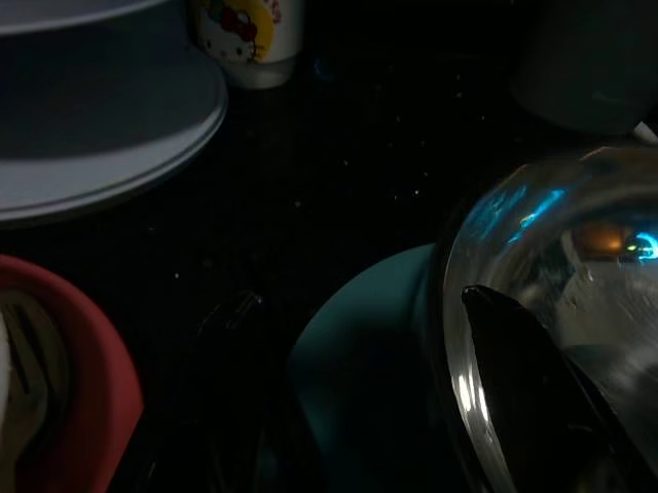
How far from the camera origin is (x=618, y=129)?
331 millimetres

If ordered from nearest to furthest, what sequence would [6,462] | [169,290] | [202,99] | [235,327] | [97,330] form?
[235,327]
[6,462]
[97,330]
[169,290]
[202,99]

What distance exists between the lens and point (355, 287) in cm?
18.5

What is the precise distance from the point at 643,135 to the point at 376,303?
1.004 ft

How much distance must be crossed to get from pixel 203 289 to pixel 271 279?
3.3cm

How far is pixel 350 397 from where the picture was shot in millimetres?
147

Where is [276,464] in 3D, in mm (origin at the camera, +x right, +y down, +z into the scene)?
(-18, 70, 131)

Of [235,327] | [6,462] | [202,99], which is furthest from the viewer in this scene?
[202,99]

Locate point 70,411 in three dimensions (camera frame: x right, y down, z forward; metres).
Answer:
(-0.093, 0.059, 0.147)

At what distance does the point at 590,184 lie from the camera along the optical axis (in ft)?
0.508

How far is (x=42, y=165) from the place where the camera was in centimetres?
22.3

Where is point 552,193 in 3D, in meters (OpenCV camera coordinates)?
(0.079, -0.018, 0.150)

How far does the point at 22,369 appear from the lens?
0.476 ft

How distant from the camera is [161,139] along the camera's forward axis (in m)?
0.248

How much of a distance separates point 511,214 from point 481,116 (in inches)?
8.95

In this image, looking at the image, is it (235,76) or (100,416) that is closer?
(100,416)

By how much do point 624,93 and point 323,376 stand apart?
31.5 centimetres

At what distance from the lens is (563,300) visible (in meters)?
0.155

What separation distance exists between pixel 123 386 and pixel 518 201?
154 millimetres

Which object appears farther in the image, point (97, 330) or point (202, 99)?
point (202, 99)

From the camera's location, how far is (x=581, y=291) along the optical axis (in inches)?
6.18

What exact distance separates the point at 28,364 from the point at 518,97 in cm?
37.3

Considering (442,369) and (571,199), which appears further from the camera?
(571,199)
